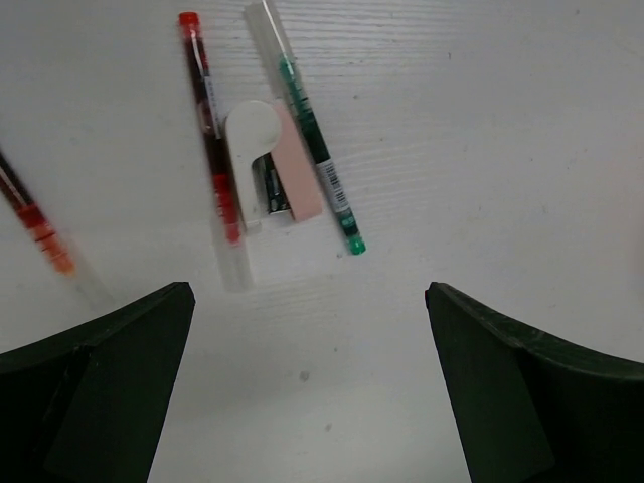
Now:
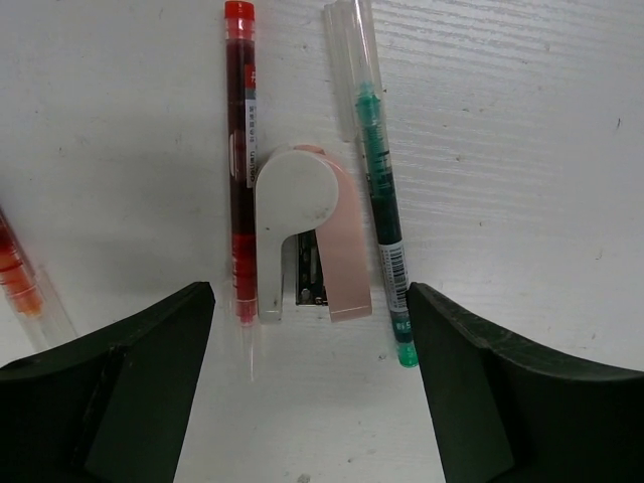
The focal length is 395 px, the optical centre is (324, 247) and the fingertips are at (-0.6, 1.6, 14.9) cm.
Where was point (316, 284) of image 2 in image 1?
[280, 195]
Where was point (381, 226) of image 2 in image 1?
[314, 150]
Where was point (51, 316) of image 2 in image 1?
[82, 274]
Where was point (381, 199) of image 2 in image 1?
[310, 130]
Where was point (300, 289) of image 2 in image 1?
[269, 201]
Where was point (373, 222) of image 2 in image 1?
[308, 149]
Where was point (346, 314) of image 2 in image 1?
[305, 210]
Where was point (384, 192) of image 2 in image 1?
[311, 124]
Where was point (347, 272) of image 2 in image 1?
[299, 182]
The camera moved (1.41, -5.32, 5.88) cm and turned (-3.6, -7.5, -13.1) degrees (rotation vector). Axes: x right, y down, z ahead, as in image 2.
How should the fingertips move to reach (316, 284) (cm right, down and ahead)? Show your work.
Same point in image 1: (280, 195)
Lens distortion: small
With the camera's turn undone = (280, 195) rotated by (3.6, 7.5, 13.1) degrees = (347, 167)
Disparity in y = 167 - 284 = -117 px
Pixels from centre = 167 - 247 = -80 px
Depth = (focal length × move down - pixels from centre × move ahead) / disparity = (395 × (-5.32) - (-80) × 5.88) / (-117) = (-2101.4 - (-470.4)) / (-117) = -1631 / (-117) = 13.9 cm
Right of the camera = (x - centre x) × depth / focal length = (316 - 324) × 13.9 / 395 = -0.3 cm
Down from the camera = (y - centre y) × depth / focal length = (284 - 247) × 13.9 / 395 = 1.3 cm
Offset = (right, down, depth) - fingertips = (-0.3, 1.3, 13.9) - (-0.6, 1.6, 14.9) = (0.3, -0.3, -1.0) cm
Between the fingers? maybe
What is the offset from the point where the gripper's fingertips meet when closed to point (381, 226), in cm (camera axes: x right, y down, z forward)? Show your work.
Same point in image 1: (314, 150)
Lens distortion: small
With the camera's turn undone = (314, 150) rotated by (3.6, 7.5, 13.1) degrees = (392, 129)
Disparity in y = 129 - 226 = -97 px
Pixels from centre = 129 - 247 = -118 px
Depth = (focal length × move down - pixels from centre × move ahead) / disparity = (395 × (-5.32) - (-118) × 5.88) / (-97) = (-2101.4 - (-693.84)) / (-97) = -1407.56 / (-97) = 14.5 cm
Right of the camera = (x - centre x) × depth / focal length = (381 - 324) × 14.5 / 395 = 2.1 cm
Down from the camera = (y - centre y) × depth / focal length = (226 - 247) × 14.5 / 395 = -0.8 cm
Offset = (right, down, depth) - fingertips = (2.1, -0.8, 14.5) - (-0.6, 1.6, 14.9) = (2.7, -2.4, -0.4) cm
Between the fingers? no
